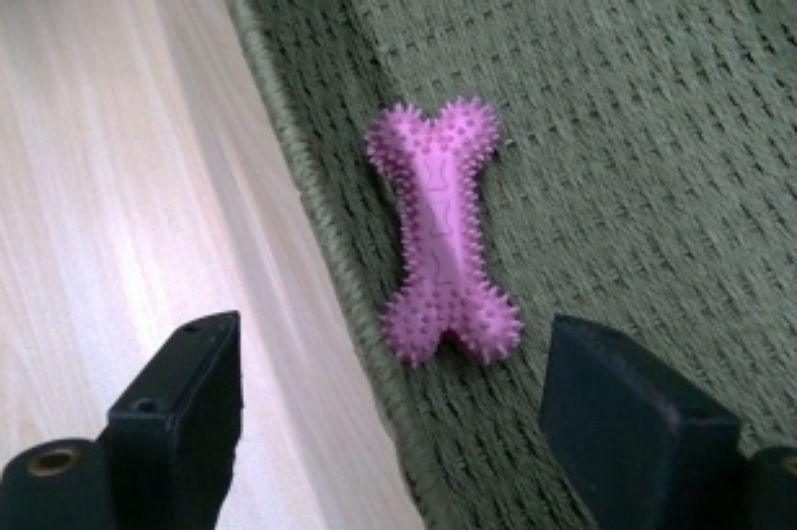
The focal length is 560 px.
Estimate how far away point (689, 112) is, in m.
0.259
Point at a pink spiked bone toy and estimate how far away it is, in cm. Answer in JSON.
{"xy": [428, 153], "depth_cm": 24.1}
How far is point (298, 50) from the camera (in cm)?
29.6
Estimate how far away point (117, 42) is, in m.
0.320
